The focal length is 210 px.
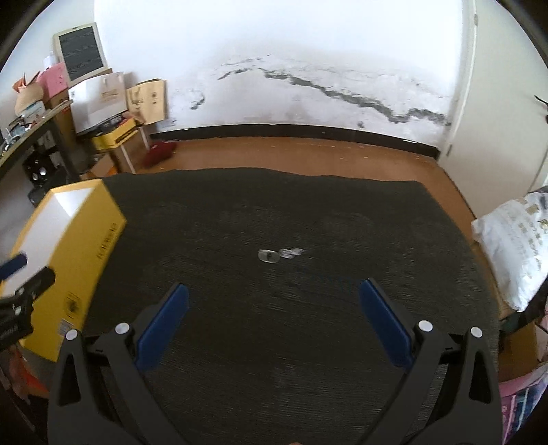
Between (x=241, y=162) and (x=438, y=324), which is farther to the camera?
(x=241, y=162)

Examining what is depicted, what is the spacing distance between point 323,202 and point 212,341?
0.911 ft

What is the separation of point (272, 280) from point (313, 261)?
2.44 inches

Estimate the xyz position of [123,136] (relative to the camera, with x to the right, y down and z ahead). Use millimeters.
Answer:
(-997, -578, 1027)

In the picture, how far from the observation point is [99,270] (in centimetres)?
25.7

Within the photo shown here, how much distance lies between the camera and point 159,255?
290 millimetres

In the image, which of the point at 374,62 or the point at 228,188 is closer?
the point at 228,188

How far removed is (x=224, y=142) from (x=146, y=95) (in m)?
0.729

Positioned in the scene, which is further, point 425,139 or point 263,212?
point 425,139

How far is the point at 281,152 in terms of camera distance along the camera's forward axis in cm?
132.8

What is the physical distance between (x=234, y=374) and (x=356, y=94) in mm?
1560

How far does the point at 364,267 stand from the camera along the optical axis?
10.77 inches

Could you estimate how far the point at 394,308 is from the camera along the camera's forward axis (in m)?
0.077

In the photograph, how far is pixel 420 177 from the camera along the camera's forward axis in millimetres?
1172

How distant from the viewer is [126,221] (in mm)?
340

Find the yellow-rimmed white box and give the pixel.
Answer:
(86, 232)

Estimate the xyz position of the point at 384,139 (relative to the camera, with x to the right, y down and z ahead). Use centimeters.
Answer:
(82.8, -64.9, 136.3)

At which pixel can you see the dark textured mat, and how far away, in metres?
(274, 212), 0.346 metres

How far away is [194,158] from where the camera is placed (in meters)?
1.330
